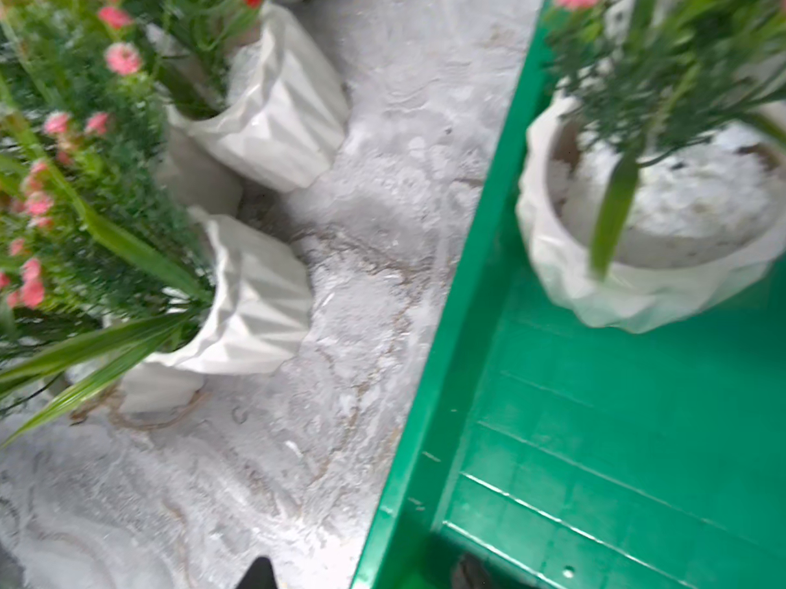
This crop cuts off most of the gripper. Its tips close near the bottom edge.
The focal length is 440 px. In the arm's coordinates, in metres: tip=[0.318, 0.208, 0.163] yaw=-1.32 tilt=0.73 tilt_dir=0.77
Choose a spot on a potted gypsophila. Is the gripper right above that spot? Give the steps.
Potted gypsophila: pixel (707, 56)
Going straight down, the gripper lands at: (486, 482)
Offset right in the image ≈ 0.073 m
Offset up in the image ≈ 0.108 m
Image right, in the arm's axes = (cos(yaw), sin(yaw)) = (cos(-1.32), sin(-1.32)) = (0.248, -0.969)
Image up, in the arm's axes = (-sin(yaw), cos(yaw)) = (0.969, 0.248)
Move = offset right × image right + offset up × image up = 0.073 × (0.248, -0.969) + 0.108 × (0.969, 0.248) = (0.123, -0.044) m
New position = tip + move = (0.318, 0.208) + (0.123, -0.044) = (0.441, 0.164) m
Length of the move = √(0.123² + (-0.044)²) = 0.131 m
Lined up (within 0.02 m)? 0.131 ≥ 0.02, so no
